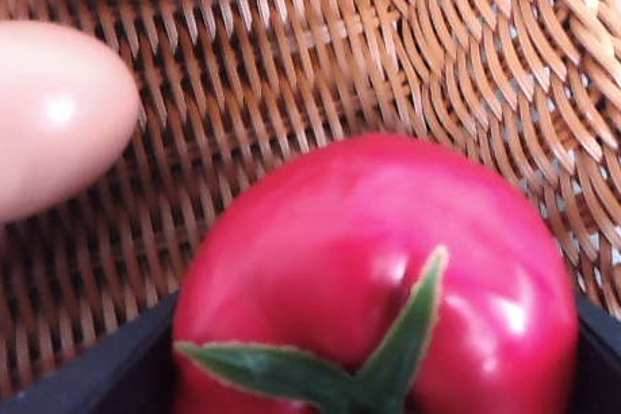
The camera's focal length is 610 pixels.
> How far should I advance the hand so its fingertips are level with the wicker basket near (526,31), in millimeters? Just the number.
44
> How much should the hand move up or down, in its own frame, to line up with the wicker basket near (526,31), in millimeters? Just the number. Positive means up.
47
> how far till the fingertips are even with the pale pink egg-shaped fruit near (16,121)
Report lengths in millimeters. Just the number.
20
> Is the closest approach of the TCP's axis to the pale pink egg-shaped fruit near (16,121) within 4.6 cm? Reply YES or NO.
NO.
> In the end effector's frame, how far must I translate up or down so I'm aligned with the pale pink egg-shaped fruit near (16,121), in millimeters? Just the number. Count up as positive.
32
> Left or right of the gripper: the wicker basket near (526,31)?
right
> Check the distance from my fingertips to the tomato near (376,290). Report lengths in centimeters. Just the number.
3.8
